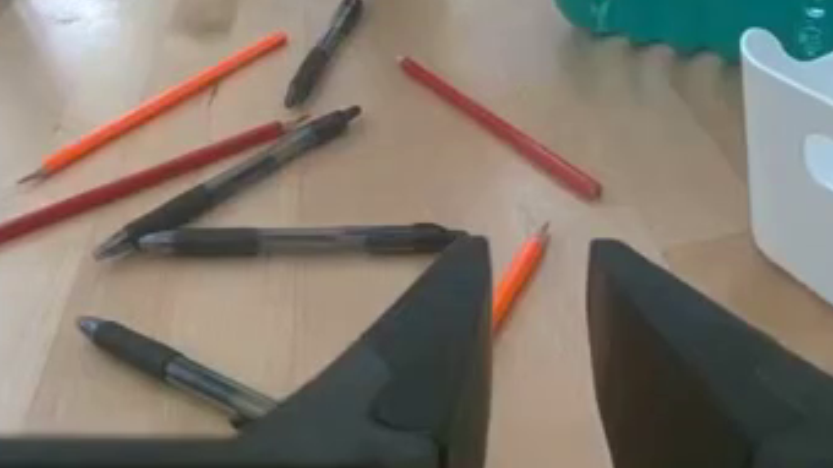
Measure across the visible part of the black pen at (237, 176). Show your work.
Physical size: about 13.9 cm
Edge pixels: (97, 256), (360, 108)
Size in the image = sqrt((360 - 97)^2 + (256 - 108)^2) = 302 px
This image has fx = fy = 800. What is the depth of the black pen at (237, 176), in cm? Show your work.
Distance from the camera = focal length * physical size / size in the image = 800 * 13.9 / 302 = 36.8 cm
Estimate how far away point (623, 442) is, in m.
0.092
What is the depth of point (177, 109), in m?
0.445
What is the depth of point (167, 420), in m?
0.264
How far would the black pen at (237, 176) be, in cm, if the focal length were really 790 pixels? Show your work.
Distance from the camera = focal length * physical size / size in the image = 790 * 13.9 / 302 = 36.4 cm
